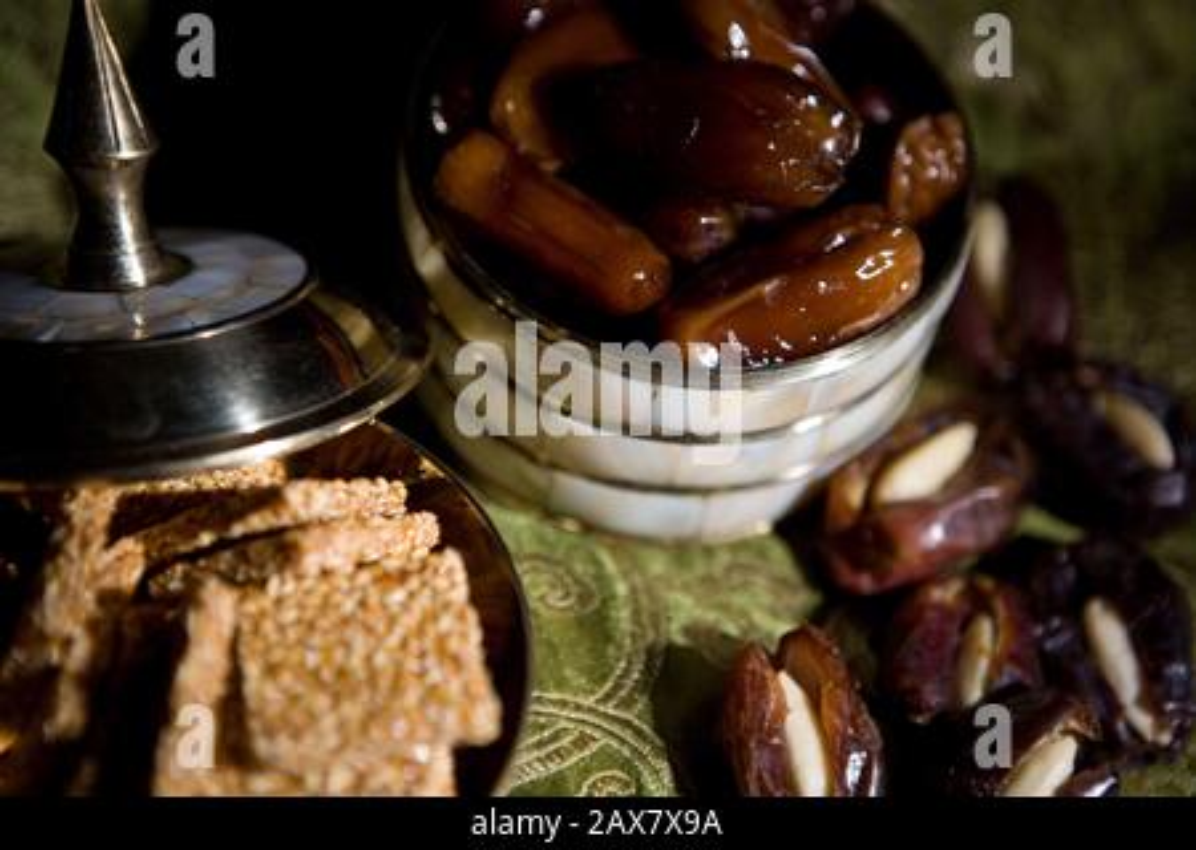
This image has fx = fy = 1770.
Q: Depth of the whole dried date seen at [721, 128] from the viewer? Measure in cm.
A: Maybe 24.7 cm.
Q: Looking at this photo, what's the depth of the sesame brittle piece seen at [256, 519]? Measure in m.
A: Roughly 0.223 m from the viewpoint.
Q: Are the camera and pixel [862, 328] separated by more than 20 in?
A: no
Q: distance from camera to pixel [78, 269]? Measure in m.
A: I'd estimate 0.239 m.
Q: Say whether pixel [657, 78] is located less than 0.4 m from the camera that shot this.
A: yes
